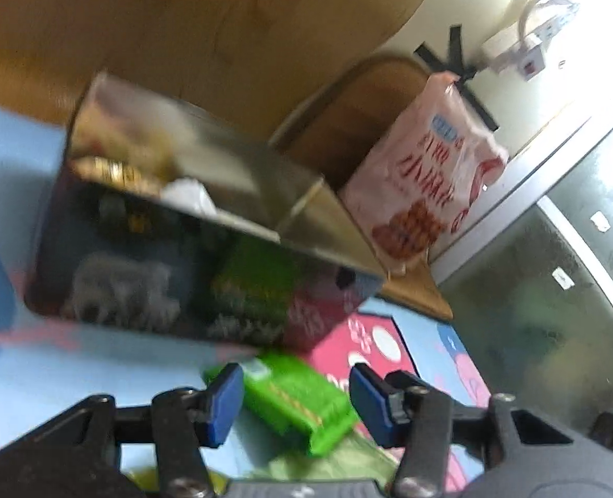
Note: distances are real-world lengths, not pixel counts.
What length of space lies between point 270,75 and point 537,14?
13.38 inches

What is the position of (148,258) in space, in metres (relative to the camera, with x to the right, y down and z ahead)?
(-0.067, 0.003, 0.155)

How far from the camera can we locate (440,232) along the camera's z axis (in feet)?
1.53

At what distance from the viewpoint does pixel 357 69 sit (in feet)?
1.24

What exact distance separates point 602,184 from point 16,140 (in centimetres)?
74.6

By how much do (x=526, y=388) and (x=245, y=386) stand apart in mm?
538

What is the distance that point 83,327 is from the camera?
0.17 meters

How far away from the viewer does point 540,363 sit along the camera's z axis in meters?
0.52

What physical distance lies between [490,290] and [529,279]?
73 mm

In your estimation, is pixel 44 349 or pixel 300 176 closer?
pixel 44 349

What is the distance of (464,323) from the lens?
2.054ft

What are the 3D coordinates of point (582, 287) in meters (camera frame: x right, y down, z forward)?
(0.434, 0.050, 0.496)

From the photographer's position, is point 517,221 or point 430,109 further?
point 517,221

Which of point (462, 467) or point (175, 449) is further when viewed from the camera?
point (462, 467)

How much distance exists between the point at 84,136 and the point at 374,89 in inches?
11.80

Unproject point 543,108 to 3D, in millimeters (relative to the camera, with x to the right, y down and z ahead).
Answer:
(399, -246, 538)

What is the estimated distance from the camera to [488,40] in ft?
1.27

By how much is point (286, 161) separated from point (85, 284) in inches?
7.25

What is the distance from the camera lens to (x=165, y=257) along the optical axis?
0.16 meters

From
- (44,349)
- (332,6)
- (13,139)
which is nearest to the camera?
(44,349)

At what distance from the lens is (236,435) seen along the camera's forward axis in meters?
0.18

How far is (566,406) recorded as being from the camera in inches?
18.48

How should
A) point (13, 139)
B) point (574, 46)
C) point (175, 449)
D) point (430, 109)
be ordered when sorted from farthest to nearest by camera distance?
point (574, 46) → point (430, 109) → point (13, 139) → point (175, 449)
